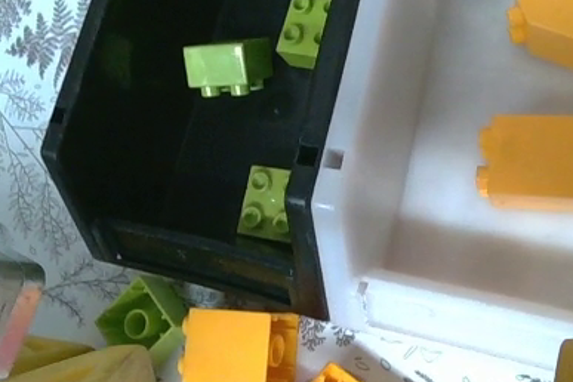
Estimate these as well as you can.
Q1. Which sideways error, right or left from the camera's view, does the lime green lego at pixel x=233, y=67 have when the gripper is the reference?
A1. left

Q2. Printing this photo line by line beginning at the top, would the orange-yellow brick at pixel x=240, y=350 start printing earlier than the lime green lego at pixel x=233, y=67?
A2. no

